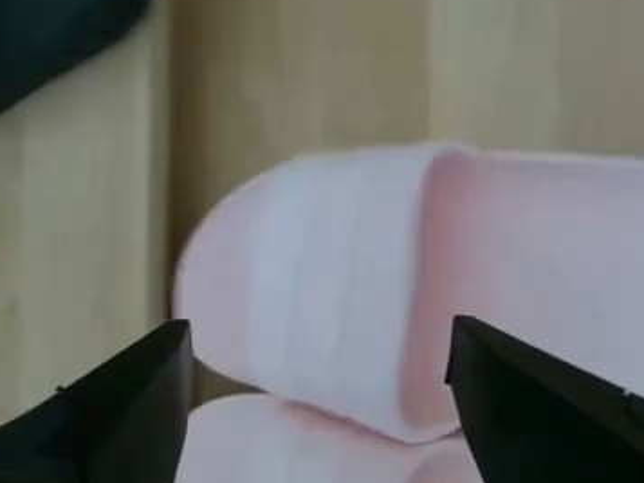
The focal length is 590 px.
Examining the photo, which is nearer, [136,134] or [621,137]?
[621,137]

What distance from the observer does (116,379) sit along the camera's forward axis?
0.076 m

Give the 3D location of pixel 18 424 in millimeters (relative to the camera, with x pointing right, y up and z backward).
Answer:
(-34, -21, -63)

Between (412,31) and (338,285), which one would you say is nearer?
(338,285)

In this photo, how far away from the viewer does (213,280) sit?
25.6 cm

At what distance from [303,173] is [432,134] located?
0.057 m

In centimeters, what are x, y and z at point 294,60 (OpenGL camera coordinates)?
(-1.3, 8.5, -27.6)

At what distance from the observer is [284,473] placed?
20.8cm

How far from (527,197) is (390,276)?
0.054 m

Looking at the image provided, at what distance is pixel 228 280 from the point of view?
0.252 m

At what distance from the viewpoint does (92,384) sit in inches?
2.90

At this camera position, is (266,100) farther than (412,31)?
Yes

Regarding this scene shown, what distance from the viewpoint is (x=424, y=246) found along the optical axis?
0.617ft

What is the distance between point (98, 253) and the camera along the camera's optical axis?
272 mm

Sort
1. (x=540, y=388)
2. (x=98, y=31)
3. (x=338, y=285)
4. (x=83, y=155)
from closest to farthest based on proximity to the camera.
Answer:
(x=540, y=388)
(x=338, y=285)
(x=98, y=31)
(x=83, y=155)

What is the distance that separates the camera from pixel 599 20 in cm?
21.7

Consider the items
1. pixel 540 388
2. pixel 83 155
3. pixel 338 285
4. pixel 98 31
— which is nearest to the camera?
pixel 540 388

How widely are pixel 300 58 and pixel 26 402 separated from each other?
0.225m

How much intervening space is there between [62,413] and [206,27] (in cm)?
27.1

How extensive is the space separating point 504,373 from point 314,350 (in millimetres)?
119

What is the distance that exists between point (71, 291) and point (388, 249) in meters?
0.174

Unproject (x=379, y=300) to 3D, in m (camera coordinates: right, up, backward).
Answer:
(0.018, -0.018, -0.187)

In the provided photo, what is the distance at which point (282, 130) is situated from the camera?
0.278m
